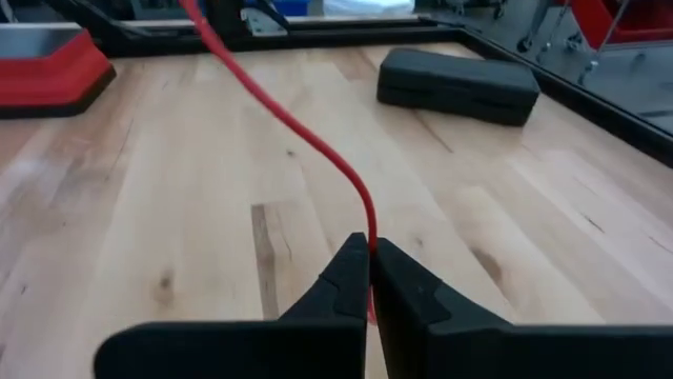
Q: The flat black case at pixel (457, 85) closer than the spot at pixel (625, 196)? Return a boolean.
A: False
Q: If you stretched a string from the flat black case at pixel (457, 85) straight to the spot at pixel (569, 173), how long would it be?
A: 129 mm.
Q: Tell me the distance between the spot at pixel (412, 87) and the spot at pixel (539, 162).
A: 141 mm.
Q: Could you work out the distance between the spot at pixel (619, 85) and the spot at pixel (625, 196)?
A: 2914 mm.
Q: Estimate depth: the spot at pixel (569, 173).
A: 287 mm.
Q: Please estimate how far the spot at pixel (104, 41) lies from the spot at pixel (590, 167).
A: 564 mm.
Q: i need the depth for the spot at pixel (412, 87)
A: 352 mm.
